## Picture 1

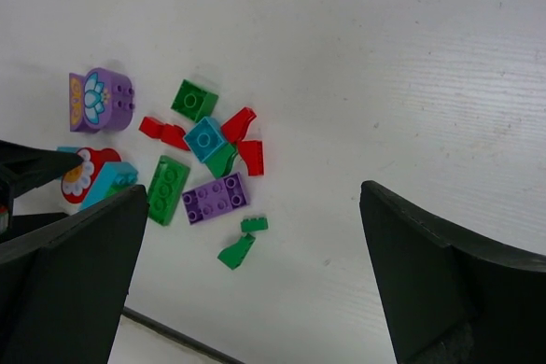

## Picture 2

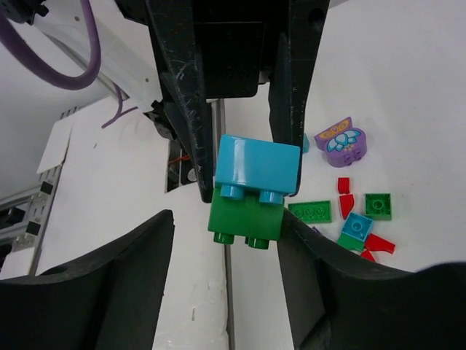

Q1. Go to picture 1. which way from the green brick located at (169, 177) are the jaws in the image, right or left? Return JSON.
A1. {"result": "right"}

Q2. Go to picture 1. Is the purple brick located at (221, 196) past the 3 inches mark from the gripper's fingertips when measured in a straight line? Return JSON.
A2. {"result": true}

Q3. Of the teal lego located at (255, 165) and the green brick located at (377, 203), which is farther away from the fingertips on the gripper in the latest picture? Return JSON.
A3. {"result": "green brick"}

